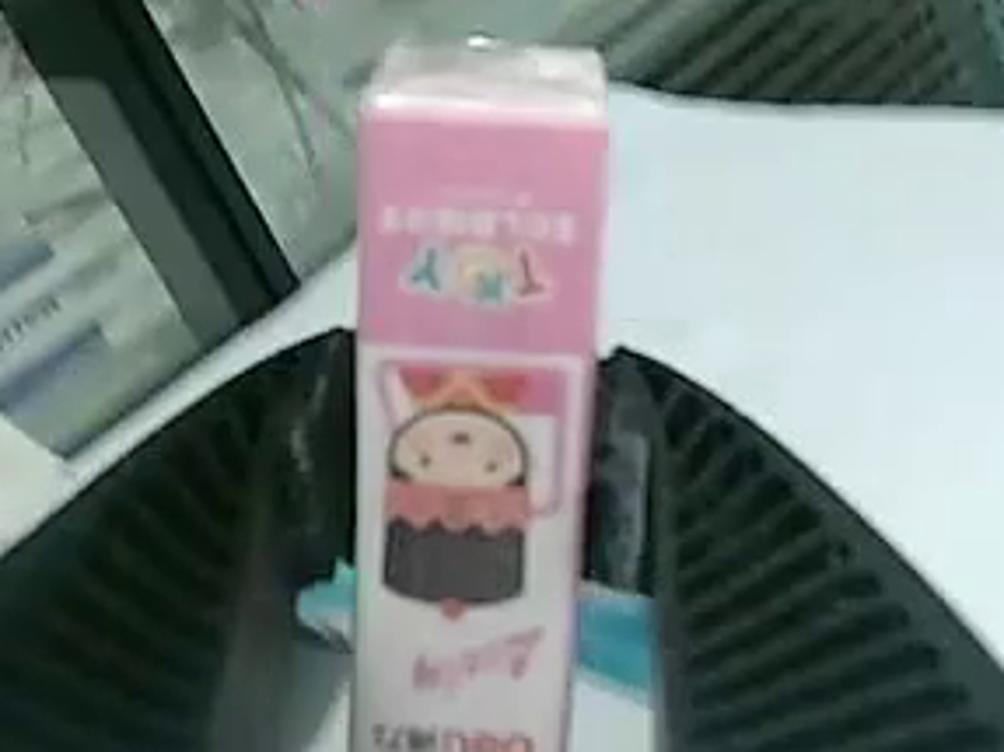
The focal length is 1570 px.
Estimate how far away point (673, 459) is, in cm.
11.7
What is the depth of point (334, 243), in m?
0.80
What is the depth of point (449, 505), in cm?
12.6
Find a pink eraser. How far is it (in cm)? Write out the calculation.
Pixel: (484, 134)
Opposite edges: (359, 450), (587, 454)
Span in the image = sqrt((587 - 359)**2 + (454 - 450)**2) = 228 px
Real span ~ 1.8 cm
Depth = focal length * real span / span in the image = 1570 * 1.8 / 228 = 12.4 cm
